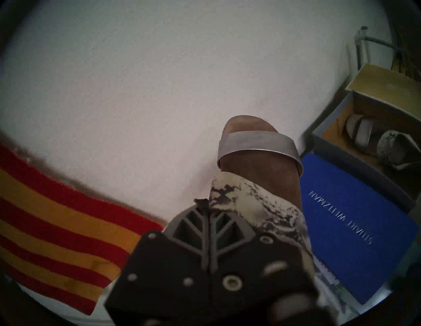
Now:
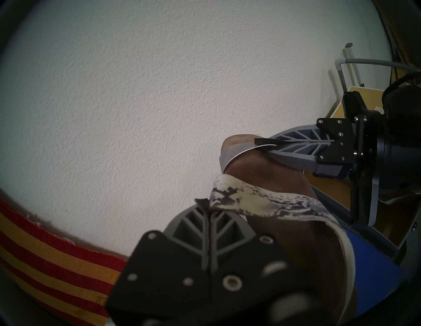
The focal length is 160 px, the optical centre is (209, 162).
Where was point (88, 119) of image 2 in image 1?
[118, 22]
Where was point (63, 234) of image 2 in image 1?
[58, 176]
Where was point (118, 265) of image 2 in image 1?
[125, 218]
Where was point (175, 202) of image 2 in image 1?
[198, 146]
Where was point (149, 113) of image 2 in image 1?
[189, 29]
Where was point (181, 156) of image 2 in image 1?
[213, 91]
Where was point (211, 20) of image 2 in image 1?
out of view
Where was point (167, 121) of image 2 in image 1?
[206, 43]
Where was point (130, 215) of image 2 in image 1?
[148, 155]
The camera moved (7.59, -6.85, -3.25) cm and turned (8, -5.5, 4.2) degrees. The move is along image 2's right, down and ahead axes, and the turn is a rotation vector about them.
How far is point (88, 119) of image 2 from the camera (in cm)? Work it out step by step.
In image 1: (118, 22)
Lens distortion: too large to triangulate
Estimated depth ≈ 21.1 cm
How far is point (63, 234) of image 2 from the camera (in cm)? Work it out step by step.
In image 1: (58, 176)
Lens distortion: too large to triangulate
Estimated depth ≈ 23.8 cm
